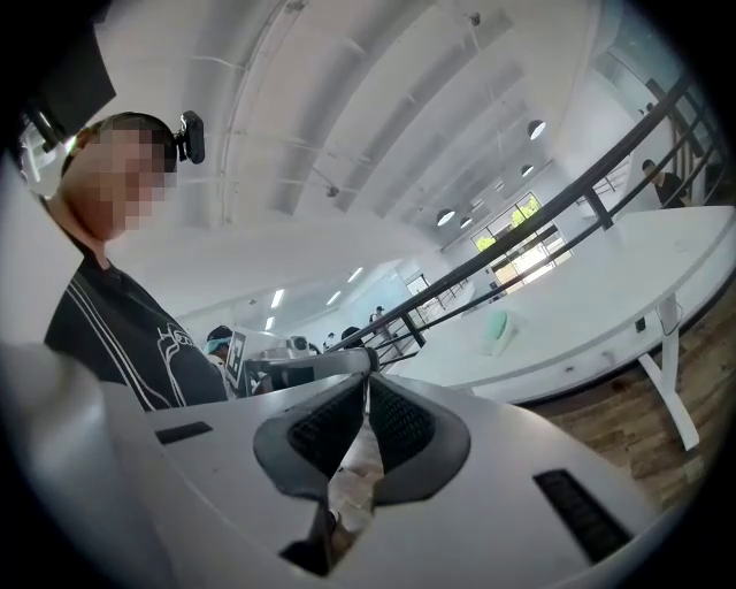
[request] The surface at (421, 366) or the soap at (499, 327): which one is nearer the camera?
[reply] the soap at (499, 327)
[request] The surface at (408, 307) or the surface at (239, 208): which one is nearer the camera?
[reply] the surface at (408, 307)
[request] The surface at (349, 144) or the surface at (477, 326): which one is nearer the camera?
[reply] the surface at (477, 326)
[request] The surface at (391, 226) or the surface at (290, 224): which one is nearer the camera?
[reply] the surface at (290, 224)
